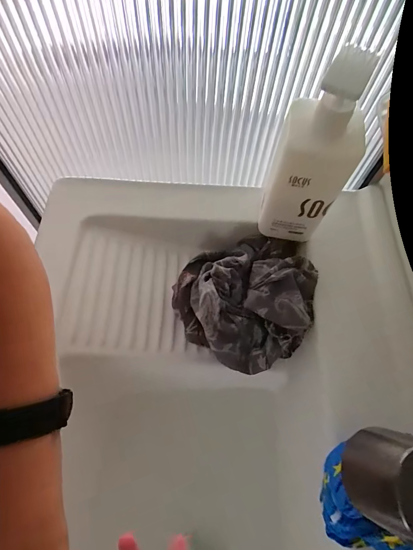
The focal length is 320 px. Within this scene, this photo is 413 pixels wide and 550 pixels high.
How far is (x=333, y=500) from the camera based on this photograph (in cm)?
27.9

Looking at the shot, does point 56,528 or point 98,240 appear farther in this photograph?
point 98,240

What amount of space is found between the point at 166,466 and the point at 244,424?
0.422ft

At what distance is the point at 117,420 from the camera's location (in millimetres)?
464

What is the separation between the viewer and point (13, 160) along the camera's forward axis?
49.5cm

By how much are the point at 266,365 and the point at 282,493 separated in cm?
19.3

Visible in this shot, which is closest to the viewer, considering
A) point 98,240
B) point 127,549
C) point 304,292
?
point 127,549

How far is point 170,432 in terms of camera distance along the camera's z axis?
0.48 metres

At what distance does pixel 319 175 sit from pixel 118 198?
30.7 cm

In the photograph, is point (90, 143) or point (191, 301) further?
point (90, 143)

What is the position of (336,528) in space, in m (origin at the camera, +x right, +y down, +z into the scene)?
(0.110, 0.216, 0.273)

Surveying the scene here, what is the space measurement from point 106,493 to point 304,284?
1.255 ft

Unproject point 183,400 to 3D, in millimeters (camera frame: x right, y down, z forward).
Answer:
(-35, 193, 494)

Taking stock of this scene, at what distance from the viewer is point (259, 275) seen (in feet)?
1.41

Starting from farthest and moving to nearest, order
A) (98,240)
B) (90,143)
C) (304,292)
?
(90,143) > (98,240) > (304,292)

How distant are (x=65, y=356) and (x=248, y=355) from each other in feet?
0.76

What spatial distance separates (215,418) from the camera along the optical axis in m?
0.49

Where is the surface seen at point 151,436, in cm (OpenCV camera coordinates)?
(-8.1, 23.7, 47.0)

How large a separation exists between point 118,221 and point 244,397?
1.088 ft

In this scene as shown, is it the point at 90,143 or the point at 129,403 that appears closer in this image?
the point at 129,403

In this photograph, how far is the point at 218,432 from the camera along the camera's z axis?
1.606 ft

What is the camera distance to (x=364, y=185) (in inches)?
19.62

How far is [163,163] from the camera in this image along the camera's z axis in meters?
0.59
